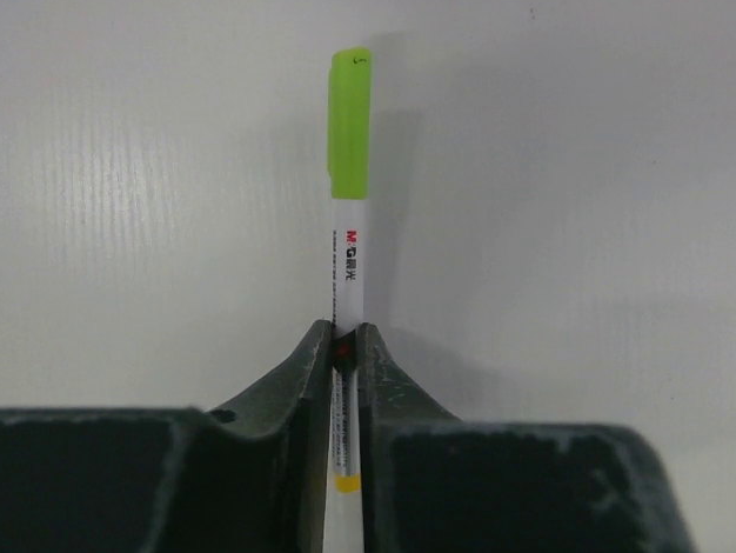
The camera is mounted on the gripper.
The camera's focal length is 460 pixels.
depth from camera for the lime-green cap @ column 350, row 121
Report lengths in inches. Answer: ~5.4 in
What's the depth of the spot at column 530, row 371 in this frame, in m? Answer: ~0.166 m
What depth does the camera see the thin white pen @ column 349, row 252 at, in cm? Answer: ~14.7 cm
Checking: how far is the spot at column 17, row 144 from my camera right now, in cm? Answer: ~15.7 cm
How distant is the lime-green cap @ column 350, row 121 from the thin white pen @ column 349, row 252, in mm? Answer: ~40 mm
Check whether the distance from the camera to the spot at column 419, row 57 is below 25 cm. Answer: yes
